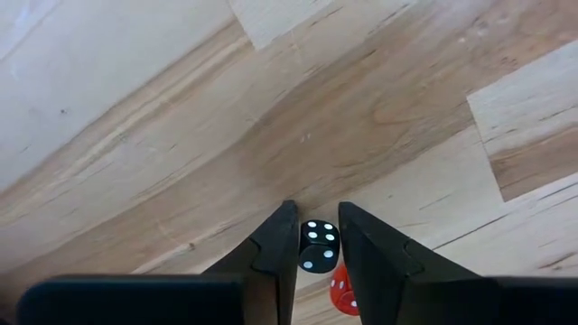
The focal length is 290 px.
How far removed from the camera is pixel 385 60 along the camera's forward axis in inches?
2.91

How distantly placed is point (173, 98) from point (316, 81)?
0.04 metres

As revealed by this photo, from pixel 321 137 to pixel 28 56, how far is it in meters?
0.08

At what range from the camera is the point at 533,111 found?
0.08 meters

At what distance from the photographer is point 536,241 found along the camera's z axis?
91 millimetres

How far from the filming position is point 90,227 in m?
0.10

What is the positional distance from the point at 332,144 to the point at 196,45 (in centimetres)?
4.5

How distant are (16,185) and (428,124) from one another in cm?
12.9

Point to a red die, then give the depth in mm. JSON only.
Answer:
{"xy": [342, 291], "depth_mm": 101}

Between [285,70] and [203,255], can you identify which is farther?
[203,255]

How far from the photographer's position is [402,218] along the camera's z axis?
90 mm

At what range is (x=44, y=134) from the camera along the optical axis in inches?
3.42

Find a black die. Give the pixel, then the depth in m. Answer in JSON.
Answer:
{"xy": [316, 246], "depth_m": 0.090}

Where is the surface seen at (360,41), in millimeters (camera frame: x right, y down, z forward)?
(17, -31, 72)

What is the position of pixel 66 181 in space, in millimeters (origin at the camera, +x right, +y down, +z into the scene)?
(-72, 5, 93)

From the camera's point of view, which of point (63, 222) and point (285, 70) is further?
point (63, 222)

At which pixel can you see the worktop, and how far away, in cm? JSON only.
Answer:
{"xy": [136, 135], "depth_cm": 8.6}

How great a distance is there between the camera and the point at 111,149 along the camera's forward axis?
3.45 inches

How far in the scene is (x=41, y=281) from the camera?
0.11 m

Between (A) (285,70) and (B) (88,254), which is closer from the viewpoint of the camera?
(A) (285,70)
